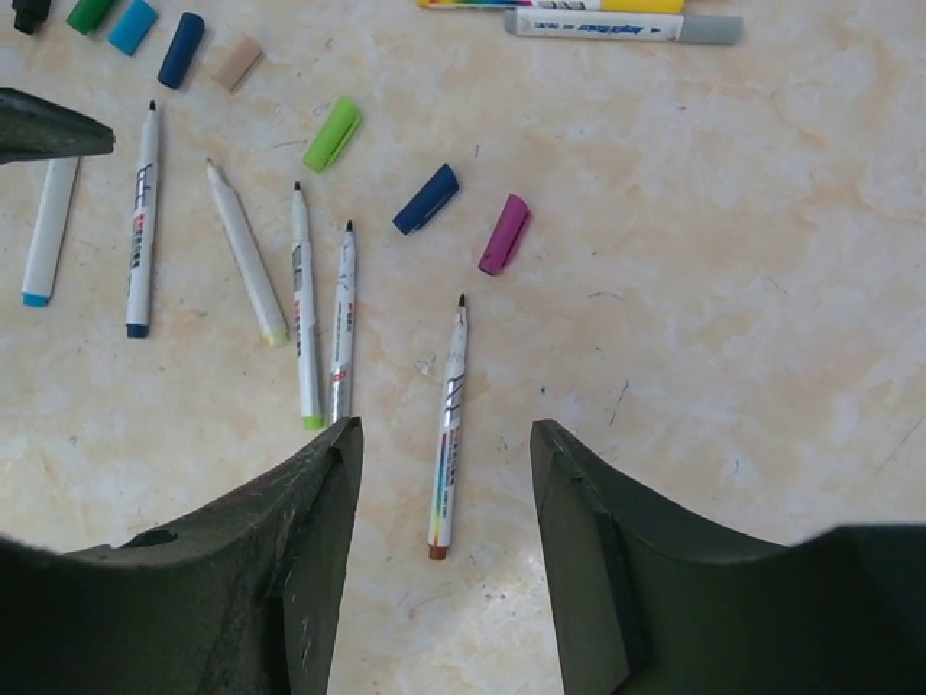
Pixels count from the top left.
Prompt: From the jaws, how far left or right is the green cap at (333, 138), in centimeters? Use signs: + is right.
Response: -6.5

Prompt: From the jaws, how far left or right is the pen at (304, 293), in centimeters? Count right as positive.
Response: -7.9

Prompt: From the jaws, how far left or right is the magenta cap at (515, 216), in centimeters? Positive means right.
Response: 3.2

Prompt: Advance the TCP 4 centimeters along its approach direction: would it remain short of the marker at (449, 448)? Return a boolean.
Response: True

